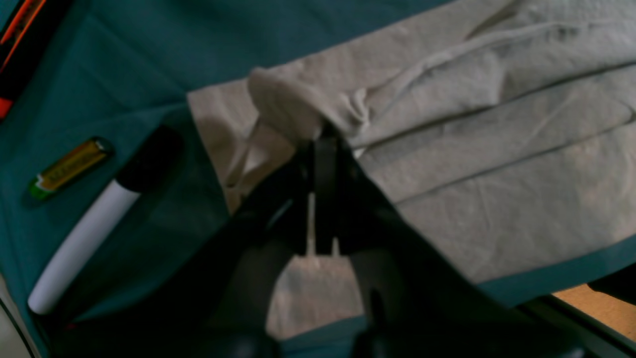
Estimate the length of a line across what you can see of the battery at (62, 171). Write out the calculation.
True size: about 5.2 cm
Opposite edges: (31, 193), (107, 142)
Size in pixels = sqrt((107 - 31)^2 + (193 - 142)^2) = 92 px
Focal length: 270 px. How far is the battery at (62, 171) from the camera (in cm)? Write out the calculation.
Distance = focal length * true size / size in pixels = 270 * 5.2 / 92 = 15.3 cm
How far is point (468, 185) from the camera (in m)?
0.176
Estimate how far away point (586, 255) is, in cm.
18.3
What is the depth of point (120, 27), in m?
0.160
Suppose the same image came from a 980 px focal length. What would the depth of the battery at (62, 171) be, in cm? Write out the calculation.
Distance = focal length * true size / size in pixels = 980 * 5.2 / 92 = 55.4 cm
